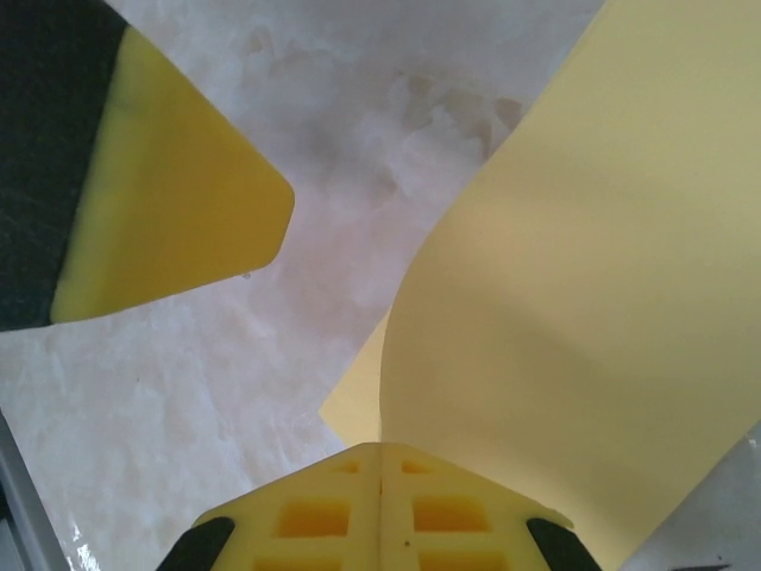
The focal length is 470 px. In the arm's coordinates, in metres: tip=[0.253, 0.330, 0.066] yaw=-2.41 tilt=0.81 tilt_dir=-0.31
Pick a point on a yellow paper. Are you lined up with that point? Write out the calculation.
Yellow paper: at (572, 353)
Going straight down, the gripper lands at: (468, 443)
Gap right in the image ≈ 0.031 m
Gap up in the image ≈ 0.026 m
Image right, in the arm's axes = (cos(yaw), sin(yaw)) = (cos(-2.41), sin(-2.41)) = (-0.744, -0.668)
Image up, in the arm's axes = (-sin(yaw), cos(yaw)) = (0.668, -0.744)
Move = gap right · image right + gap up · image up = 0.031 · (-0.744, -0.668) + 0.026 · (0.668, -0.744) = (-0.006, -0.040) m
Goal = tip + move = (0.253, 0.330) + (-0.006, -0.040) = (0.247, 0.290) m
Length of the move = √((-0.006)² + (-0.040)²) = 0.040 m
Lined up (within 0.02 m)? 0.040 ≥ 0.02, so no
